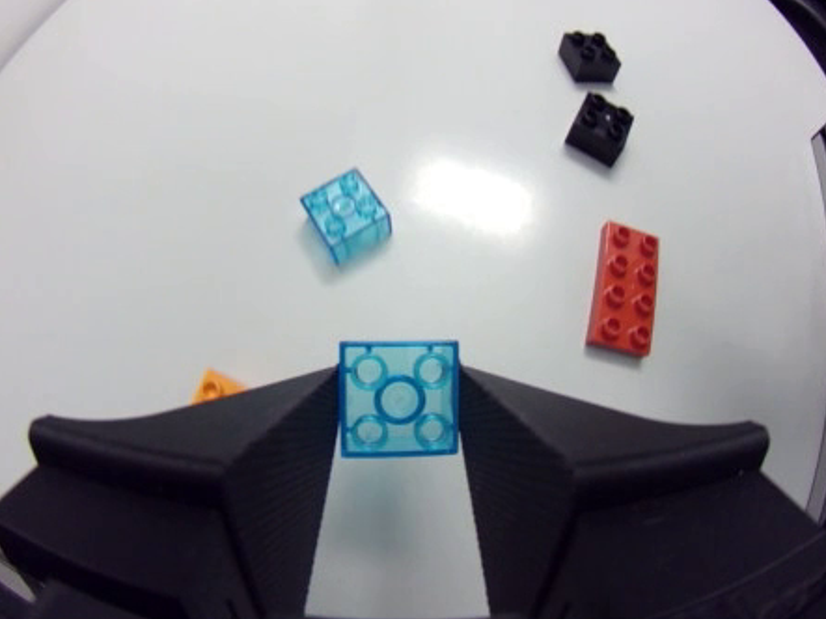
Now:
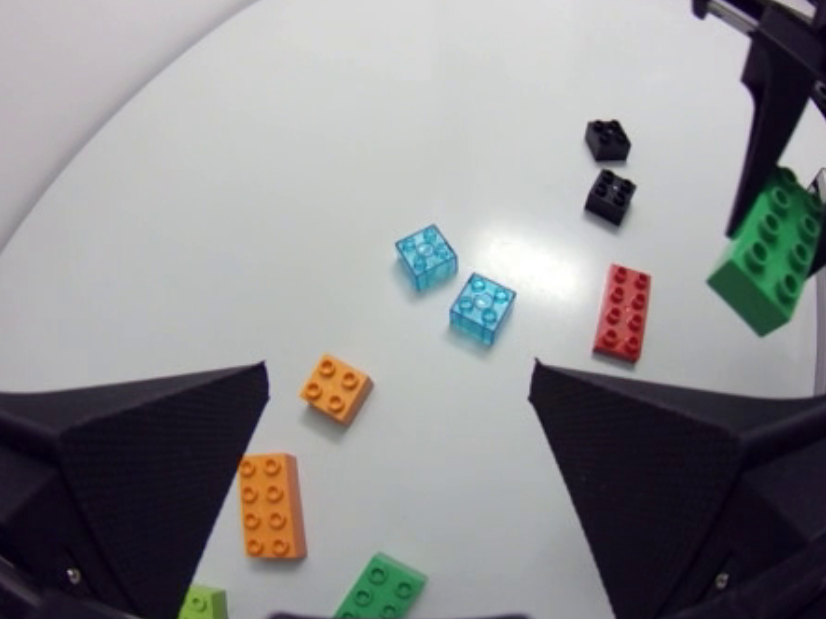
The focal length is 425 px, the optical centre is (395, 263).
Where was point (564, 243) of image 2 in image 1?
[538, 191]
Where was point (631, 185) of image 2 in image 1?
[627, 115]
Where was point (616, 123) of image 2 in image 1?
[600, 37]
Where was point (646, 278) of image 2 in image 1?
[653, 242]
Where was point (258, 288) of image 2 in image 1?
[132, 269]
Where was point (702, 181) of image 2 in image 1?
[705, 116]
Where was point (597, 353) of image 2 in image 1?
[594, 348]
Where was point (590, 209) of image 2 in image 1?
[573, 144]
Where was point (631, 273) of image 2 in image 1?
[634, 234]
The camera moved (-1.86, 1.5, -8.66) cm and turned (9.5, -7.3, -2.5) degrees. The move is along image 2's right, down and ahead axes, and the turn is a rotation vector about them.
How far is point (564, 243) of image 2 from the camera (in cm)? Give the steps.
In image 1: (538, 191)
Lens distortion: too large to triangulate
Estimated depth ≈ 28.9 cm
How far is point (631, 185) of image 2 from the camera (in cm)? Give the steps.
In image 1: (627, 115)
Lens distortion: too large to triangulate
Estimated depth ≈ 28.1 cm
